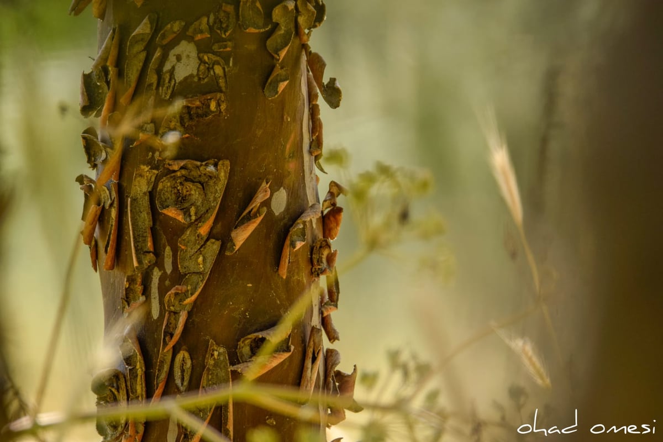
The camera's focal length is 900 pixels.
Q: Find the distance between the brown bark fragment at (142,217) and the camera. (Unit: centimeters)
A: 47.8cm.
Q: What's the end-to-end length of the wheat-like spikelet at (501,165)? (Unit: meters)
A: 0.072m.
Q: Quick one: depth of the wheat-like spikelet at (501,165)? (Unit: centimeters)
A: 53.8cm.
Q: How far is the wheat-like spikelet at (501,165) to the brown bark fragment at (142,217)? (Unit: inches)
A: 8.4in.
